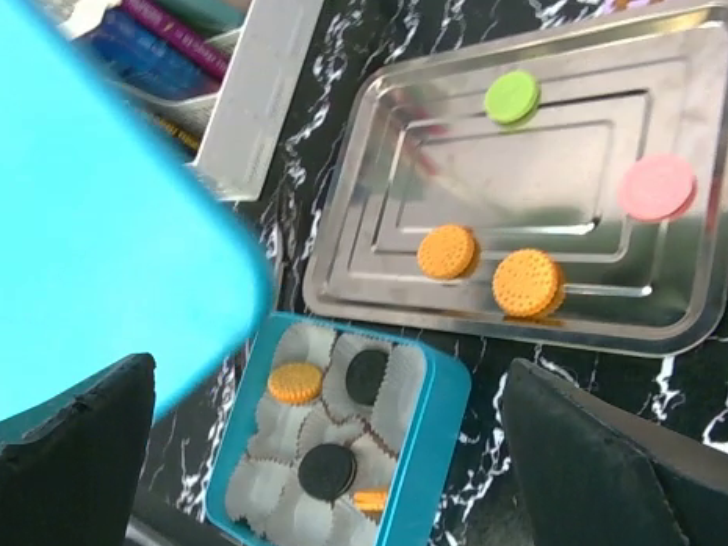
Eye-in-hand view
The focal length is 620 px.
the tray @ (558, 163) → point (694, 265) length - 5 inches
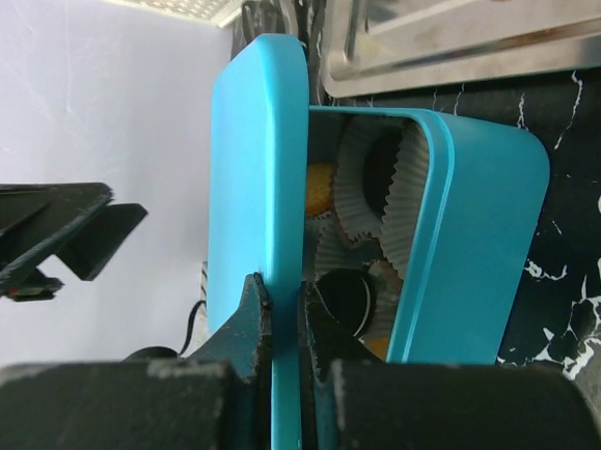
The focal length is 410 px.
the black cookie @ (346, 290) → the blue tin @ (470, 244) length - 4 inches
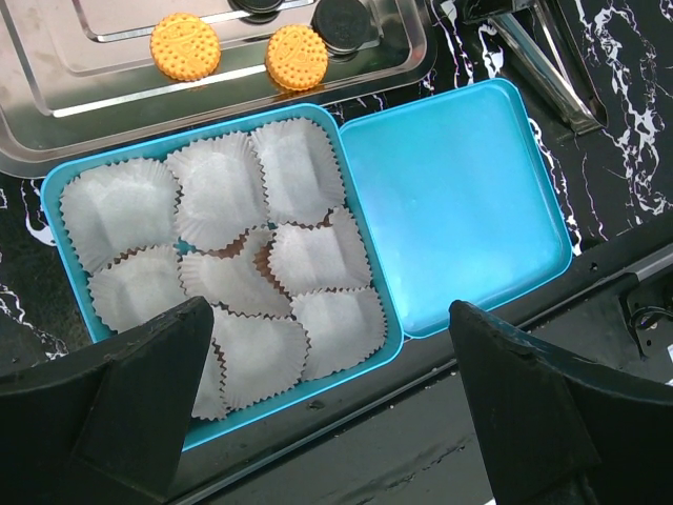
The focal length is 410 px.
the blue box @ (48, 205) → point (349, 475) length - 11 inches
